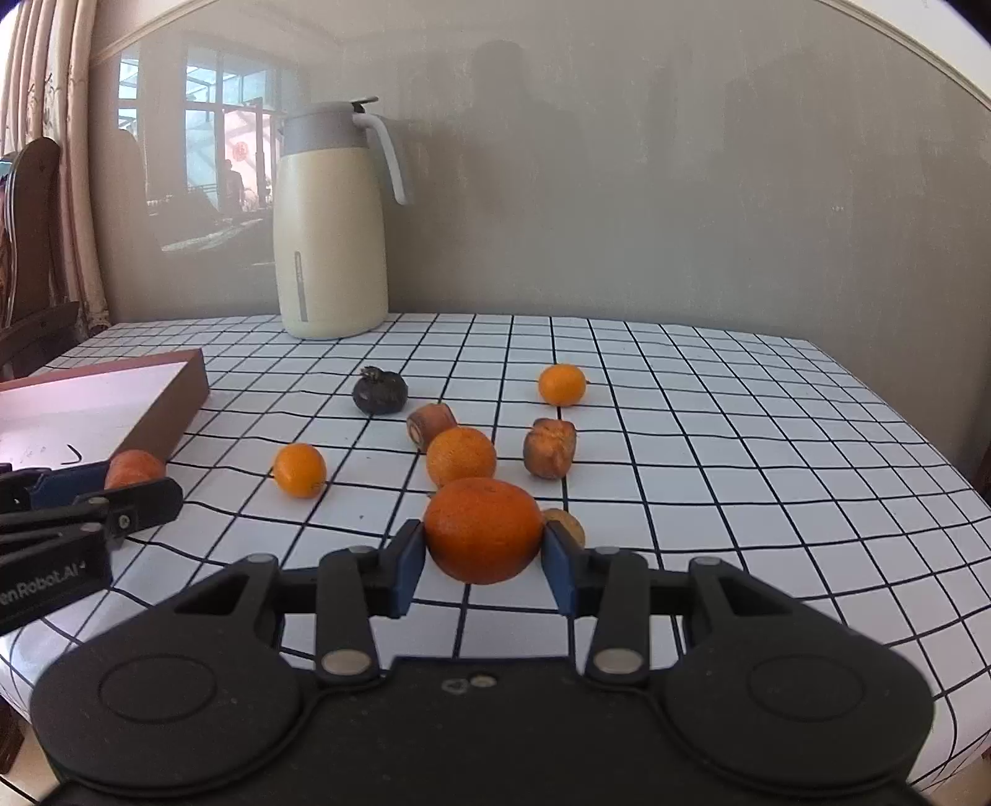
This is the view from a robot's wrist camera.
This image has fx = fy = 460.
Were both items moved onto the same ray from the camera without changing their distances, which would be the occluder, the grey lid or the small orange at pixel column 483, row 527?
the small orange
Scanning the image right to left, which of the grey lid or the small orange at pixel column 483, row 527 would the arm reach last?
the grey lid
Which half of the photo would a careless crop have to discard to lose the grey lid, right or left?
left
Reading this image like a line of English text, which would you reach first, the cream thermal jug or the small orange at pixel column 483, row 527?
the cream thermal jug
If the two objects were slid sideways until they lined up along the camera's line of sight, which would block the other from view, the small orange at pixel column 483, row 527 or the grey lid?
the small orange
